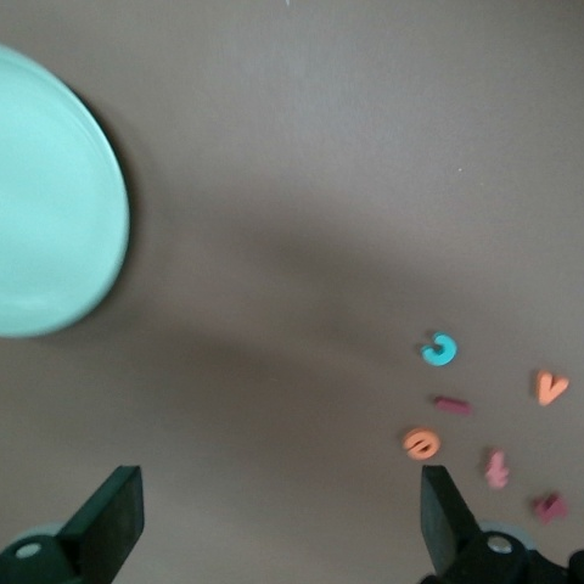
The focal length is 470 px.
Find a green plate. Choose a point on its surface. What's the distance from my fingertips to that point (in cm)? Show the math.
Where the fingertips would meet: at (283, 475), depth ≈ 16.4 cm
Green plate: at (23, 200), depth ≈ 34.4 cm
Forward = object depth − fingertip depth = 34.4 − 16.4 = 18.0 cm
Right of the fingertips ≈ -20.2 cm
Down from the fingertips ≈ -13.4 cm
Total distance = √(forward² + right² + down²) = √(18.0² + (-20.2)² + (-13.4)²) = 30.2 cm
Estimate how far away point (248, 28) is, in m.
0.314
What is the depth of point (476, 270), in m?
0.354
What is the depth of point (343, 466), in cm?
40.4
